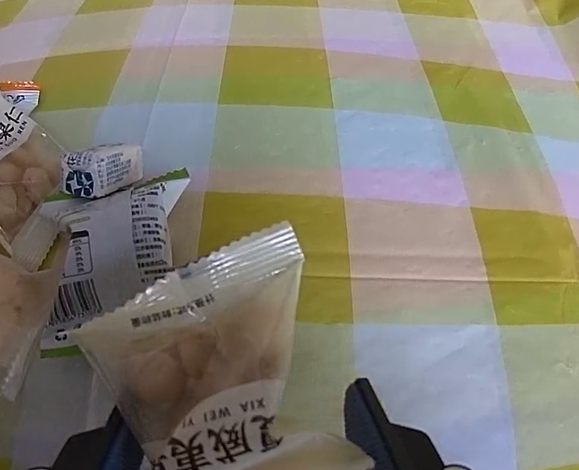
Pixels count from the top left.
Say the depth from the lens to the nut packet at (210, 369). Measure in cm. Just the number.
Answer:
9.7
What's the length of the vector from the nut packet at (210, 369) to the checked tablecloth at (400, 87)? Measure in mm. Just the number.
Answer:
193
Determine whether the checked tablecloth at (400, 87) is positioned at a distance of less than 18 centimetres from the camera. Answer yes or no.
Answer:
no
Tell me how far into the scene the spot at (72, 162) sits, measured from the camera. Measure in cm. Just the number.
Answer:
15.3
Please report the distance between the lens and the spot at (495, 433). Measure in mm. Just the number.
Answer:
135
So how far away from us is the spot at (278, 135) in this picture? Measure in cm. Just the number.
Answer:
20.6
